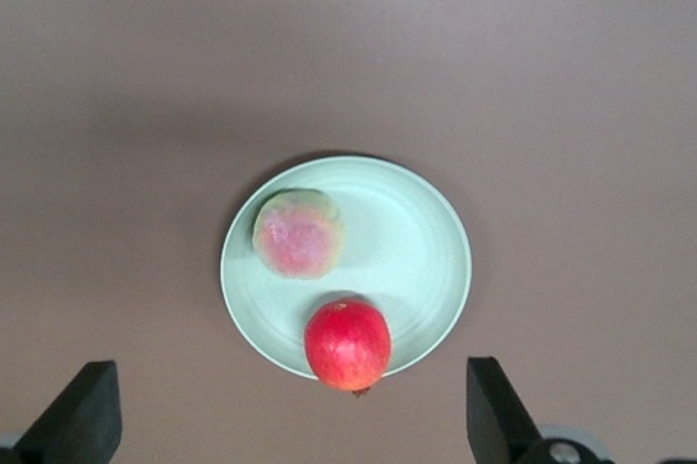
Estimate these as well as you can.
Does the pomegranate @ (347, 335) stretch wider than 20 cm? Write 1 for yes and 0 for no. 0
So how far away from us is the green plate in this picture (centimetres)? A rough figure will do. Judging by eye, the green plate is 55 cm from the camera.
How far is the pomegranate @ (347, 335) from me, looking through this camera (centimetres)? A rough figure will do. The photo places the pomegranate @ (347, 335) at a depth of 51 cm.
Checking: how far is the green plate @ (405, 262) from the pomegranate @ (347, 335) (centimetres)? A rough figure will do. The pomegranate @ (347, 335) lies at a distance from the green plate @ (405, 262) of about 9 cm.
